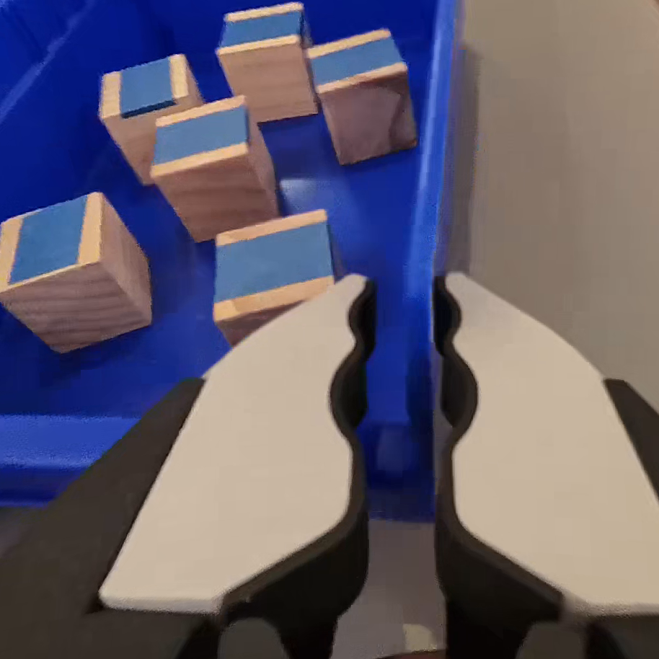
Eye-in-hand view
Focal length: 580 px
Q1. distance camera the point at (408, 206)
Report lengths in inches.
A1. 9.8 in

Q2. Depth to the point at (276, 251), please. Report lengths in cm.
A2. 19.3 cm

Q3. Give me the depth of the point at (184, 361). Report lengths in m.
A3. 0.227 m

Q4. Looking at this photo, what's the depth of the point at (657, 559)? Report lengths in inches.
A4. 2.5 in

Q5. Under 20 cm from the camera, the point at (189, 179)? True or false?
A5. false

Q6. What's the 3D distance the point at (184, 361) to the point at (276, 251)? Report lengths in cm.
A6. 6.2 cm

